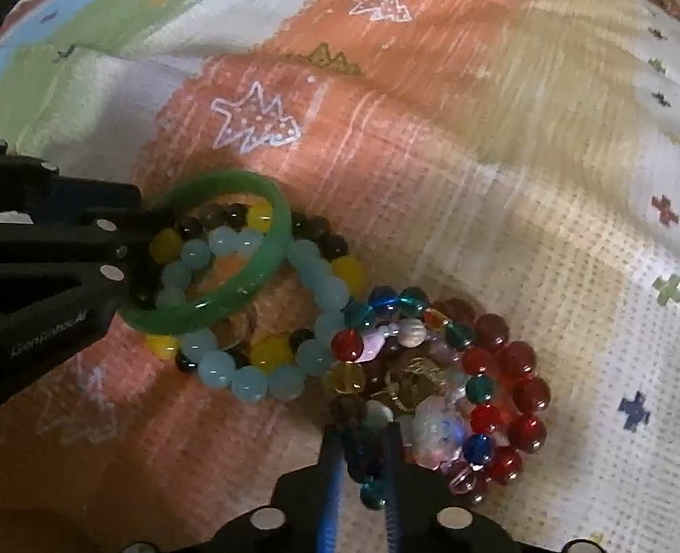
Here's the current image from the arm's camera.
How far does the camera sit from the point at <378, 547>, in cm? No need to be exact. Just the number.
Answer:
11
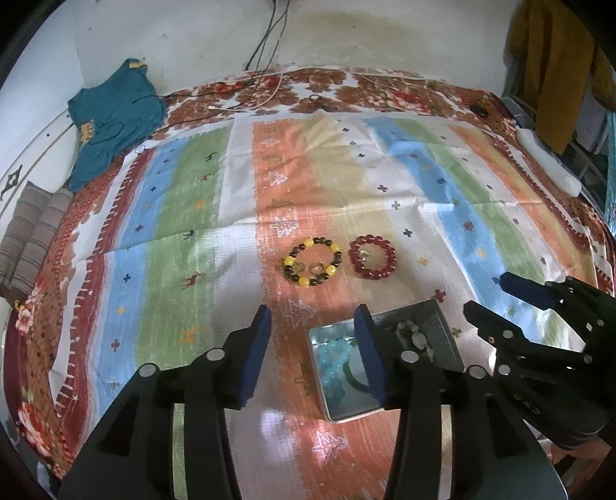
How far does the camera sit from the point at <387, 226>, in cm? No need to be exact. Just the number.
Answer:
36
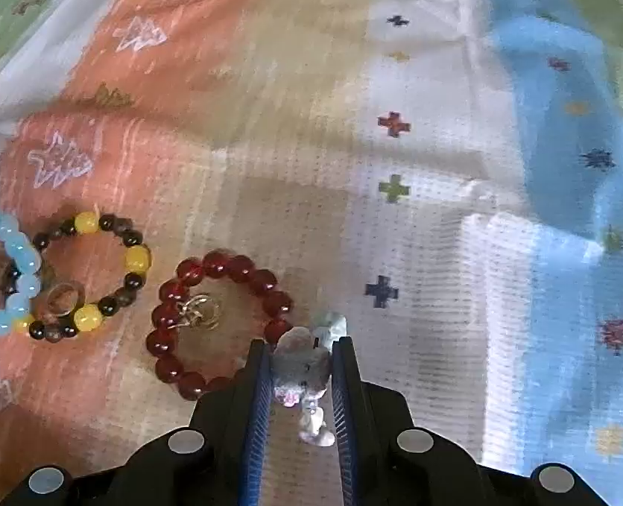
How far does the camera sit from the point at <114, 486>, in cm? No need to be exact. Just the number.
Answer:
7
